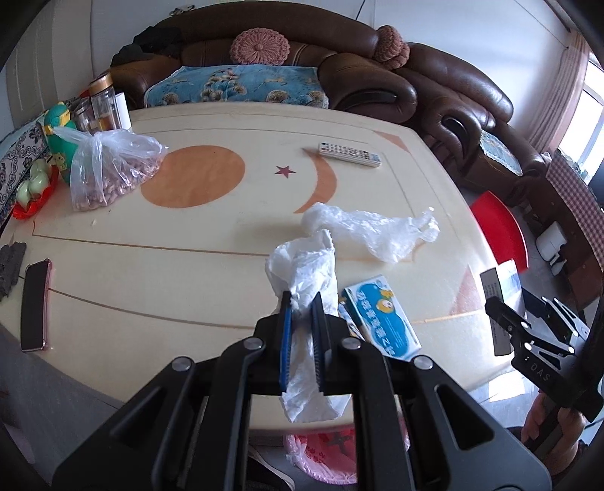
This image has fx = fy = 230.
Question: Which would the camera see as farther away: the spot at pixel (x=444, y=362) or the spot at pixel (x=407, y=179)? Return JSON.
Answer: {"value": "spot at pixel (x=407, y=179)"}

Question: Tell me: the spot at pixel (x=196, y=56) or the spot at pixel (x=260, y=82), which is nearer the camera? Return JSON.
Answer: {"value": "spot at pixel (x=260, y=82)"}

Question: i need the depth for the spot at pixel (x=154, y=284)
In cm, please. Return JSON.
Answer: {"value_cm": 25.7}

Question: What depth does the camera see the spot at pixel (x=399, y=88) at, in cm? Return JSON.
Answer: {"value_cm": 88.4}

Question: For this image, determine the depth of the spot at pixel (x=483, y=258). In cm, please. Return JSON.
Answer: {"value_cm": 37.9}

